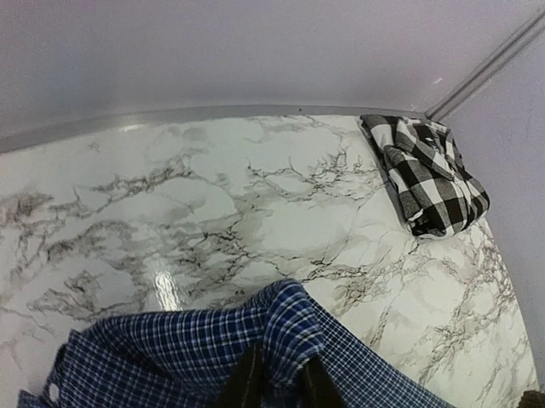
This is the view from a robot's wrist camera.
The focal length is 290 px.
Which half of the frame is the worse place to drop a tool that must not touch the part of the dark blue checked shirt @ (163, 359), right or left?
[a] right
[b] left
b
To set a sponge in the same half of the image as the part of the dark blue checked shirt @ (163, 359), should the robot put it in the right or left half?
[a] right
[b] left
b
